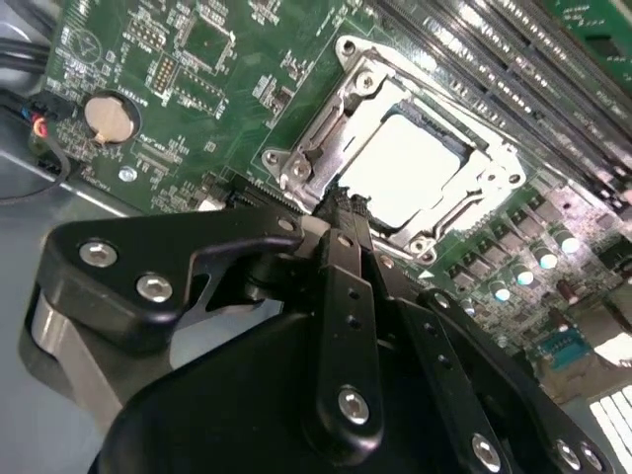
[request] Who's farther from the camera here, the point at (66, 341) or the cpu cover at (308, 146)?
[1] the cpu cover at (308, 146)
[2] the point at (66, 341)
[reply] 1
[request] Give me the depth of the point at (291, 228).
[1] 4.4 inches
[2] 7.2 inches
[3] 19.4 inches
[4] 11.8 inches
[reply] 1
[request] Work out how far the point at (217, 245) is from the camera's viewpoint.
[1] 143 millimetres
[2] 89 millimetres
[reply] 2
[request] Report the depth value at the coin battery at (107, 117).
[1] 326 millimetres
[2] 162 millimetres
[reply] 2
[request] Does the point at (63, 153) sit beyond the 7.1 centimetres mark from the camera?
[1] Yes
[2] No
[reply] 1
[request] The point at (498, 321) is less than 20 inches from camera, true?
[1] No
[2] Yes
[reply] 2
